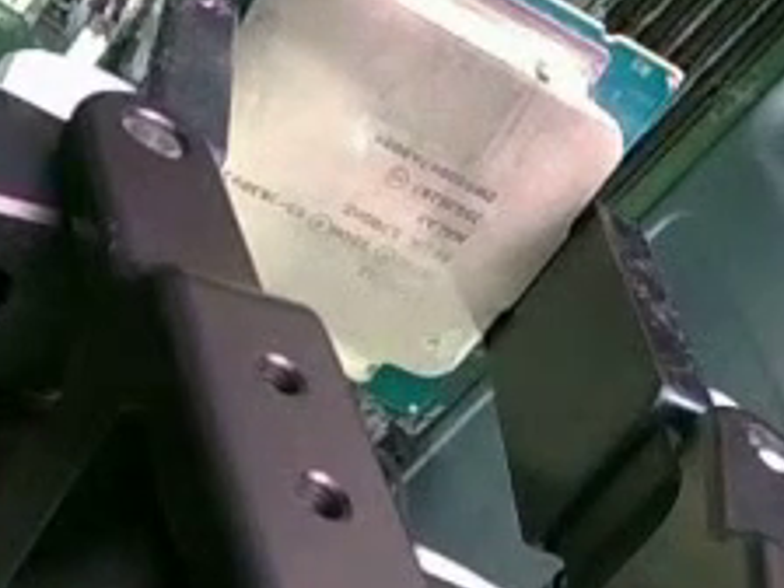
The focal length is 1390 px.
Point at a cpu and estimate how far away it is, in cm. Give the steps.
Position in the image: (425, 176)
Edge pixels: (231, 49), (558, 246)
Apparent span = sqrt((558 - 231)**2 + (246 - 49)**2) = 382 px
Physical span ~ 4.3 cm
Depth = focal length * physical span / apparent span = 1390 * 4.3 / 382 = 15.6 cm
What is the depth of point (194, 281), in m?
0.09
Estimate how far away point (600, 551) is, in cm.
13.0
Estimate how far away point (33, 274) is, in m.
0.11
